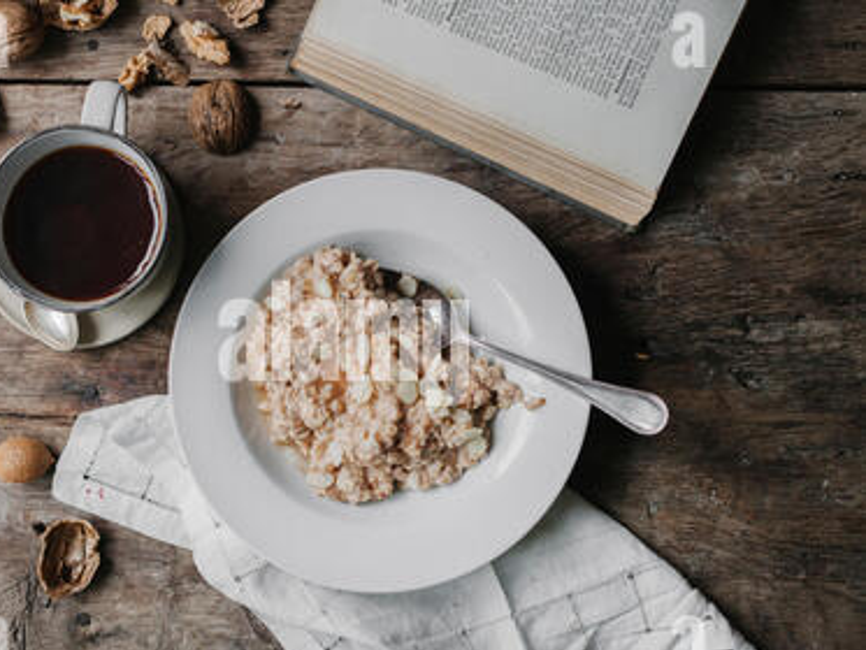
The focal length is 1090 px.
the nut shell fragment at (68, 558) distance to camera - 62.4 cm
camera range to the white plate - 59.0 cm
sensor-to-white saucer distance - 60.5 cm
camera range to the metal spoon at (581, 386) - 56.5 cm
